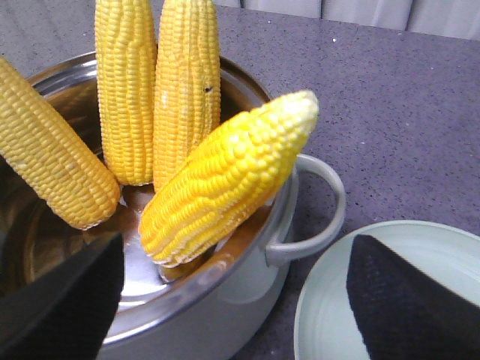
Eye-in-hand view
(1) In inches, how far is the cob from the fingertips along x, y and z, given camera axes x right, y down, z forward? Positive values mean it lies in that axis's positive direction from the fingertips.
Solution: (-3.3, -4.7, 6.0)
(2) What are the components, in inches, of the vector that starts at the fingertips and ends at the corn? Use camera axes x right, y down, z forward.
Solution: (0.0, -1.2, 1.9)
